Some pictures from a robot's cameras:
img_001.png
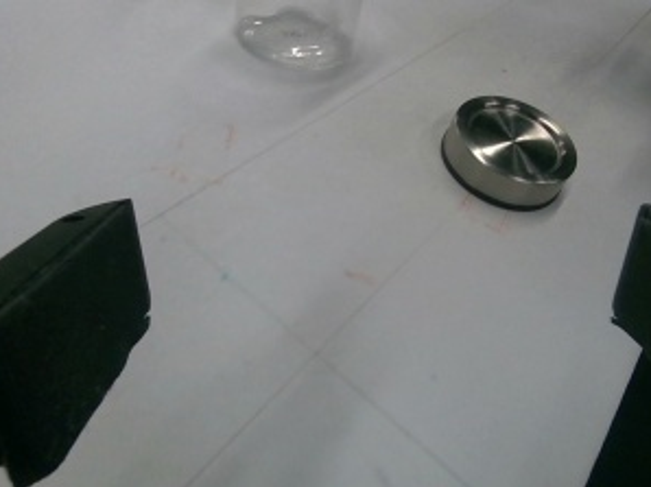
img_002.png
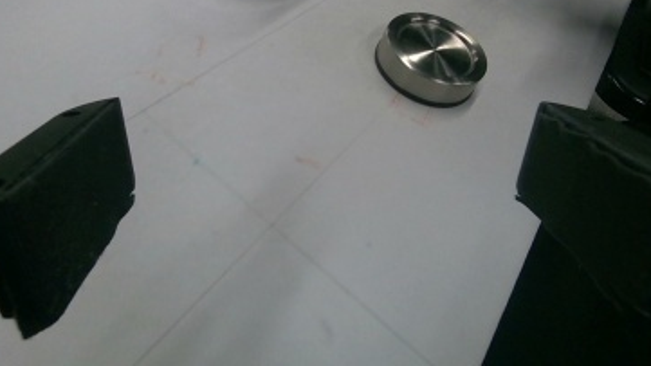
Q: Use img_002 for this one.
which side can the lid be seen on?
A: Right
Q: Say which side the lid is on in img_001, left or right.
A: Right
